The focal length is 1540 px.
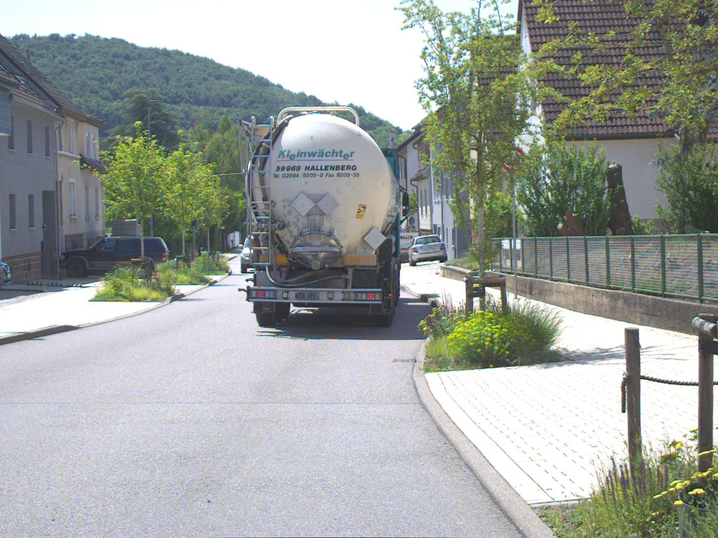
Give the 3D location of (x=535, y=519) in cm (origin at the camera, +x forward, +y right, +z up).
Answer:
(856, 98, -138)

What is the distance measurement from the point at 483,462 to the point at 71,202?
2176 inches

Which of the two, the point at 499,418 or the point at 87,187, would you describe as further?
the point at 87,187

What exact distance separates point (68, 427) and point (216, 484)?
3.71m

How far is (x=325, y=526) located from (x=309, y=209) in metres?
17.2

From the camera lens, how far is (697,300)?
857 inches

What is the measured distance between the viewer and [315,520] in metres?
8.77

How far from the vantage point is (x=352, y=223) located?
2573 centimetres

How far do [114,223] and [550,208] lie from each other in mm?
42139

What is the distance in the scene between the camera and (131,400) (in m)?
15.8

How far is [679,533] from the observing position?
7.39 meters

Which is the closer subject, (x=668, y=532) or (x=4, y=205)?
(x=668, y=532)

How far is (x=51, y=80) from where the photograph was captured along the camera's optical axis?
66.2m

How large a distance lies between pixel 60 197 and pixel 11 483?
5566cm

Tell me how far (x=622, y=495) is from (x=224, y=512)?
92.6 inches

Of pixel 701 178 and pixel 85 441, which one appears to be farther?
pixel 701 178

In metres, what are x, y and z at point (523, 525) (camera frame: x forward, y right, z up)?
(8.48, 0.91, -1.40)

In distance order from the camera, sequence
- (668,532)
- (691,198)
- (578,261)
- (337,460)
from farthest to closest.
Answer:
(691,198)
(578,261)
(337,460)
(668,532)

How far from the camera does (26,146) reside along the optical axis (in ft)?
182

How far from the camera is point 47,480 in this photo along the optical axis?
1016cm

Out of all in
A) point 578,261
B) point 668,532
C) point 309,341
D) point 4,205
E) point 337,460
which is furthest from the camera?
point 4,205

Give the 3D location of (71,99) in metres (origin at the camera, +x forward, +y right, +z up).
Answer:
(65.44, -12.29, 7.19)

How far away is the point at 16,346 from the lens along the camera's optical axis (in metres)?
23.2
